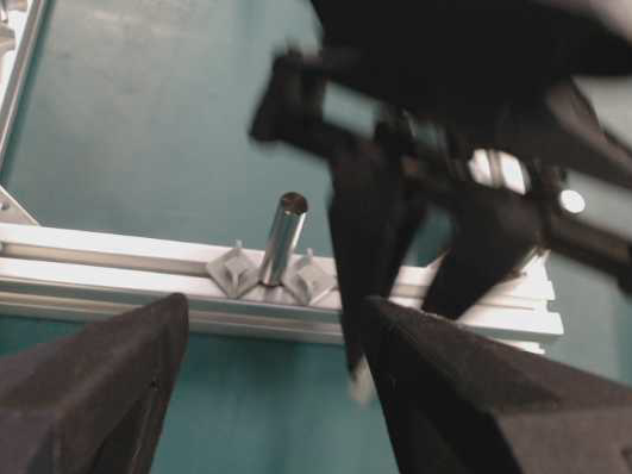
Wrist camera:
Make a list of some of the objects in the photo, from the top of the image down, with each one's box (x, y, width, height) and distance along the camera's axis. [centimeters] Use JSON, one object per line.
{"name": "silver metal cylinder", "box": [259, 193, 49, 93], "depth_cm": 30.0}
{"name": "silver metal clamp block", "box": [206, 241, 53, 58], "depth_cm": 33.2}
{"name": "silver metal clamp block", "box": [282, 249, 55, 57], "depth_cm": 33.7}

